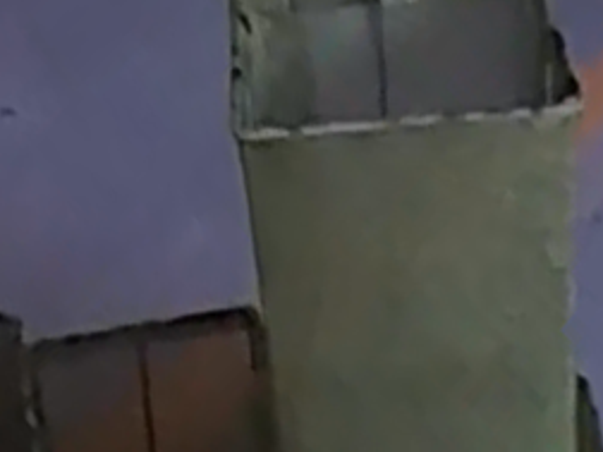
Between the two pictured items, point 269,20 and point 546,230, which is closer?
point 546,230

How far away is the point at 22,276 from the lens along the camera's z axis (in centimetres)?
162.4

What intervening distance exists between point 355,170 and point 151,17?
3.518 ft

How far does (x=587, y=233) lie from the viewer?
1.46 metres

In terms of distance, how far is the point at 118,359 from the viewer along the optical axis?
995mm

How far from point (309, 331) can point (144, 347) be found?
264 millimetres

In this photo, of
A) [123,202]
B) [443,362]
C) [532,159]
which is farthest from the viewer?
[123,202]

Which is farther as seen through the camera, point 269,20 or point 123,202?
point 123,202

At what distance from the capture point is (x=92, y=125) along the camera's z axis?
5.594 ft

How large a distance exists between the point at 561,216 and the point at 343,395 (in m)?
0.14

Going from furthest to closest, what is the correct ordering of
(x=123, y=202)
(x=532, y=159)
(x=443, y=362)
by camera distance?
(x=123, y=202)
(x=443, y=362)
(x=532, y=159)

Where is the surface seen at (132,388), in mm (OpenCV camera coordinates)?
(-100, 96, 1002)

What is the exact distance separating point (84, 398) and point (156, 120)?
731mm

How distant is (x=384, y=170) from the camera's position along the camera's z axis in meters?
0.69

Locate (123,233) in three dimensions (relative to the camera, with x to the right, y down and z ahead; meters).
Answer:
(-0.174, 0.007, 1.652)

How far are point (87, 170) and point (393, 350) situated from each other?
0.96 meters

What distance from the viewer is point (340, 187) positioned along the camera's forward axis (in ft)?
2.29

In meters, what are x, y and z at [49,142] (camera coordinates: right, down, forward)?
(-0.254, -0.084, 1.698)

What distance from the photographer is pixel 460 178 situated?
2.284 ft

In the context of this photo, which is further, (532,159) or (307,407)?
(307,407)

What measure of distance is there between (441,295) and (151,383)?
0.32 m

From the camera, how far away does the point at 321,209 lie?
27.87 inches

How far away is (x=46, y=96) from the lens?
1.74m
